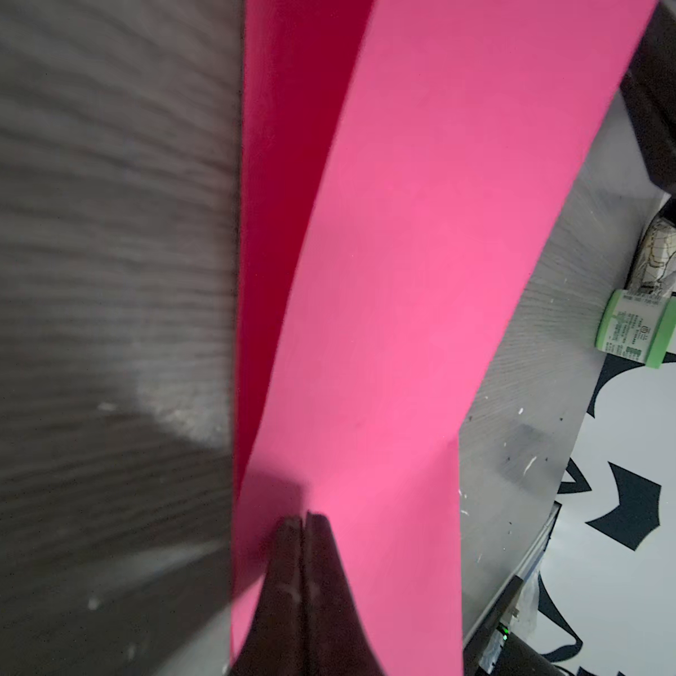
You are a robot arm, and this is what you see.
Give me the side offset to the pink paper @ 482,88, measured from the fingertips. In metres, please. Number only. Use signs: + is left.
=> -0.035
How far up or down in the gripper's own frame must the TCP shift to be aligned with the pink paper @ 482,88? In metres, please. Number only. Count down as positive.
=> -0.093
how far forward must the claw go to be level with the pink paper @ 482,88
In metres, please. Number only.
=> 0.019
